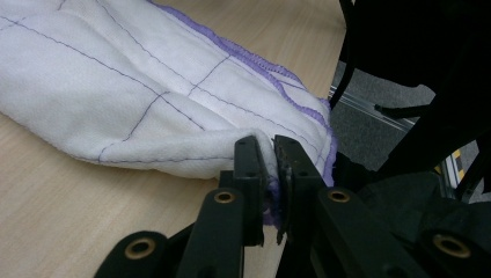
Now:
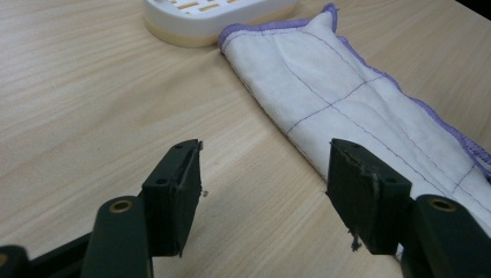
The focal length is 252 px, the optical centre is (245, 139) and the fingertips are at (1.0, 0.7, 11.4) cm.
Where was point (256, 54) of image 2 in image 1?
out of view
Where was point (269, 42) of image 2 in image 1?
out of view
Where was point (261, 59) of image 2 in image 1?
out of view
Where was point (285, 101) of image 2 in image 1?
out of view
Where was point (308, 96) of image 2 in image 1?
out of view
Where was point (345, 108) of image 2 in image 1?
[36, 22]
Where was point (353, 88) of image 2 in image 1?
[63, 1]
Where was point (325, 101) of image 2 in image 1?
[9, 20]
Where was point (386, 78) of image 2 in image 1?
out of view
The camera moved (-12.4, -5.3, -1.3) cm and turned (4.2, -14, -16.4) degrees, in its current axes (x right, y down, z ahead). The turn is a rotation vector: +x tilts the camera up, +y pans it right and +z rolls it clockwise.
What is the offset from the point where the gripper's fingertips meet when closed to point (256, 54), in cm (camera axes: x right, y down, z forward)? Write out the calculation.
Same point in image 1: out of view, so can't triangulate
Depth ≈ 18.2 cm
Right of the camera = (x − centre x) × depth / focal length = (256 − 245) × 18.2 / 252 = 0.8 cm
Down from the camera = (y − centre y) × depth / focal length = (54 − 139) × 18.2 / 252 = -6.1 cm
Offset = (right, down, depth) − fingertips = (0.8, -6.1, 18.2) − (1.0, 0.7, 11.4) = (-0.2, -6.8, 6.8) cm
Between the fingers? no
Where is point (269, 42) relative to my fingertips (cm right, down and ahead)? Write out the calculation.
Same point in image 1: out of view, so can't triangulate
Depth ≈ 19.3 cm
Right of the camera = (x − centre x) × depth / focal length = (269 − 245) × 19.3 / 252 = 1.8 cm
Down from the camera = (y − centre y) × depth / focal length = (42 − 139) × 19.3 / 252 = -7.4 cm
Offset = (right, down, depth) − fingertips = (1.8, -7.4, 19.3) − (1.0, 0.7, 11.4) = (0.8, -8.1, 7.9) cm
Between the fingers? no
